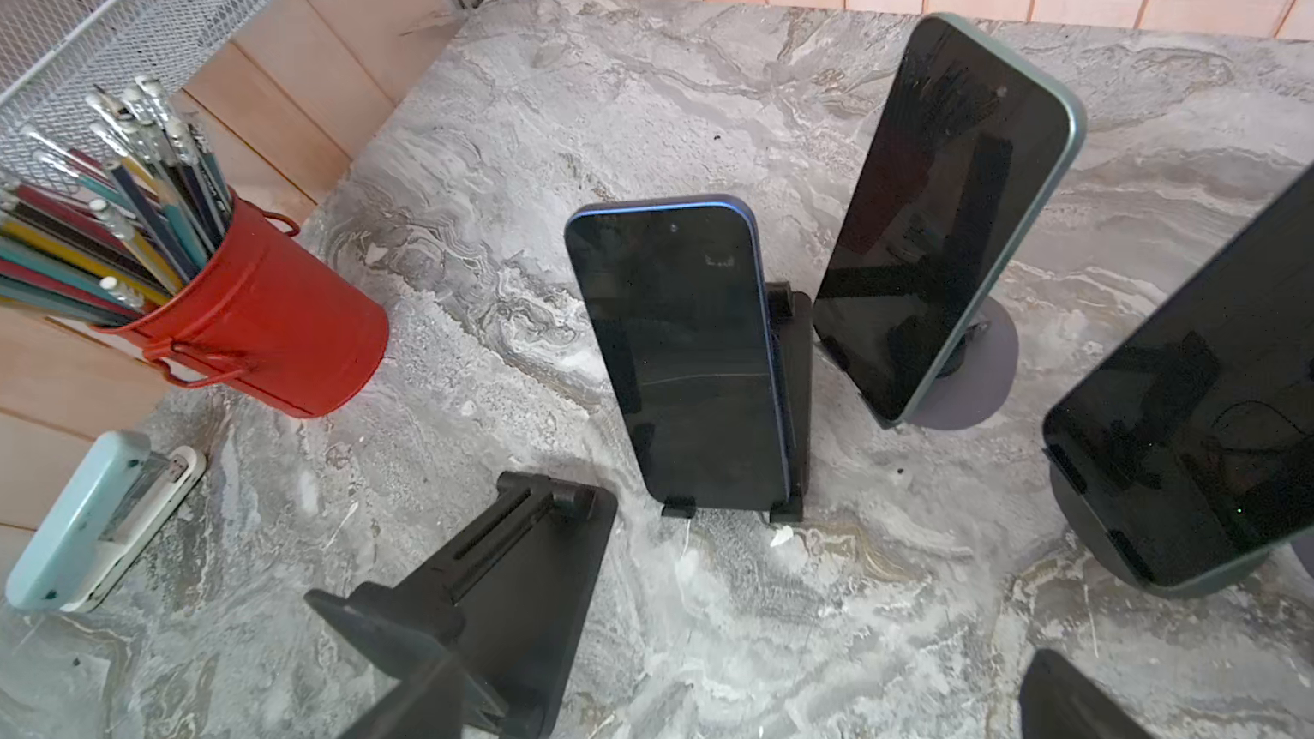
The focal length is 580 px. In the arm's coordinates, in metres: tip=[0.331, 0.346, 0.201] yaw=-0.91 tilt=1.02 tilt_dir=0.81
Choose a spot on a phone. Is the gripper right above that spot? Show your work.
Phone: at (682, 358)
Going straight down, the gripper lands at: (839, 701)
Offset right in the image ≈ -0.042 m
Offset up in the image ≈ 0.110 m
Image right, in the arm's axes = (cos(yaw), sin(yaw)) = (cos(-0.91), sin(-0.91)) = (0.614, -0.790)
Image up, in the arm's axes = (-sin(yaw), cos(yaw)) = (0.790, 0.614)
Move = offset right * image right + offset up * image up = -0.042 * (0.614, -0.790) + 0.110 * (0.790, 0.614) = (0.061, 0.101) m
New position = tip + move = (0.331, 0.346) + (0.061, 0.101) = (0.392, 0.447) m
Distance to move = sqrt(0.061^2 + 0.101^2) = 0.118 m
Lined up (within 0.02 m)? 0.118 >= 0.02, so no
